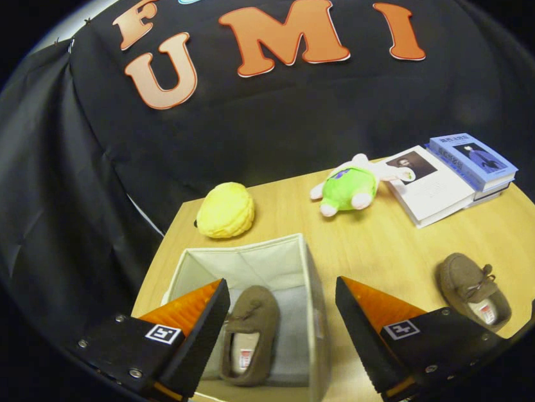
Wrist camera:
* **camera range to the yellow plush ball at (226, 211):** 48.8 cm
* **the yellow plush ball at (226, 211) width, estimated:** 14.3 cm
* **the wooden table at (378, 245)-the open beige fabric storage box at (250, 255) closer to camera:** the open beige fabric storage box
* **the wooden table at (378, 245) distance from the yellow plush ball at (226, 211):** 35.3 cm
